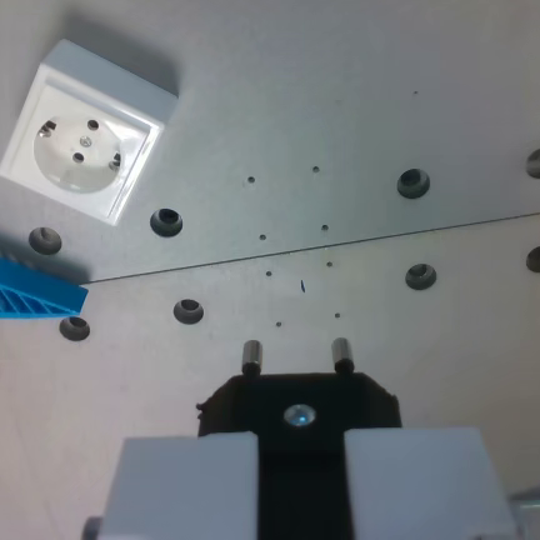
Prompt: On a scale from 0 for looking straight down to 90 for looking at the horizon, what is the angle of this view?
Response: 30°

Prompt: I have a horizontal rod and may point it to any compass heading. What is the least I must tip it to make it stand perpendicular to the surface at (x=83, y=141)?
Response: 85°

